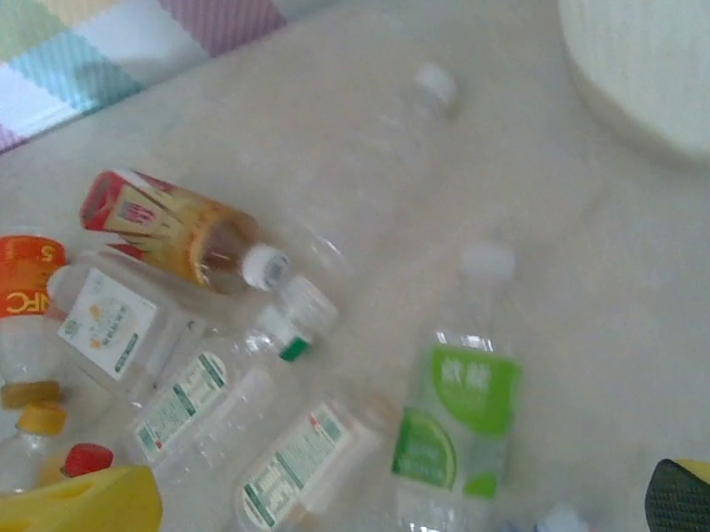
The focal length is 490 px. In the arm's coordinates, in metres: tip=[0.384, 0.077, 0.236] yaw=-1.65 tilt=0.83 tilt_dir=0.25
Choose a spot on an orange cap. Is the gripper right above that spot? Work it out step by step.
Orange cap: at (43, 417)
Going straight down, the gripper lands at: (525, 471)
Offset right in the picture ≈ -0.364 m
Offset up in the picture ≈ 0.040 m
Picture right, in the arm's axes = (cos(yaw), sin(yaw)) = (cos(-1.65), sin(-1.65)) = (-0.079, -0.997)
Picture up, in the arm's axes = (-sin(yaw), cos(yaw)) = (0.997, -0.079)
Move = offset right * picture right + offset up * picture up = -0.364 * (-0.079, -0.997) + 0.040 * (0.997, -0.079) = (0.069, 0.360) m
Goal = tip + move = (0.384, 0.077) + (0.069, 0.360) = (0.453, 0.437) m
Distance to move = sqrt(0.069^2 + 0.360^2) = 0.367 m
Lined up (within 0.02 m)? 0.367 >= 0.02, so no
